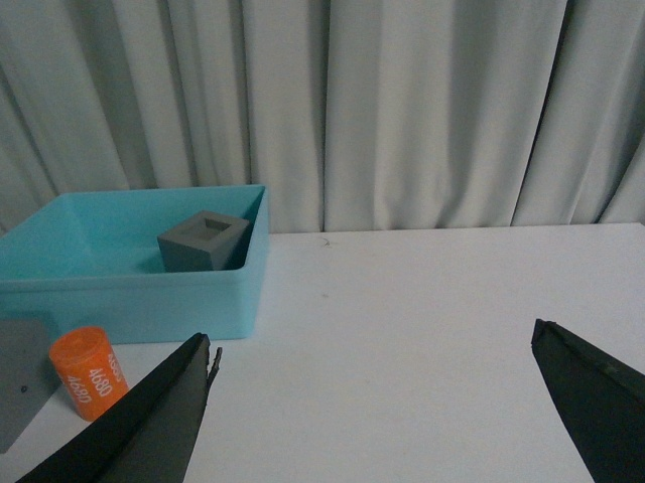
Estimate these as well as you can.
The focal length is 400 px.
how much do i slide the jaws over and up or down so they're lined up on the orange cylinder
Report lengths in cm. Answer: left: 21.6 cm, down: 20.2 cm
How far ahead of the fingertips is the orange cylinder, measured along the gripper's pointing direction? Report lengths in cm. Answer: 17.2 cm
